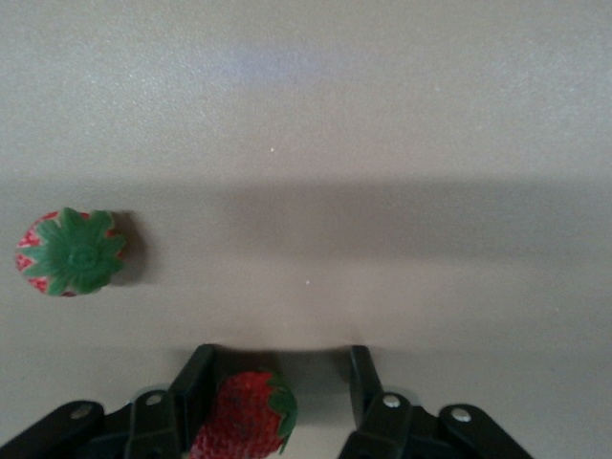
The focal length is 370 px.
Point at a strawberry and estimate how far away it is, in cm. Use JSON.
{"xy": [244, 421], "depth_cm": 13.2}
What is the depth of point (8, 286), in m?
0.15
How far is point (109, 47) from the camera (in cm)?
12.7
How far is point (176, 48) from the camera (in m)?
0.13
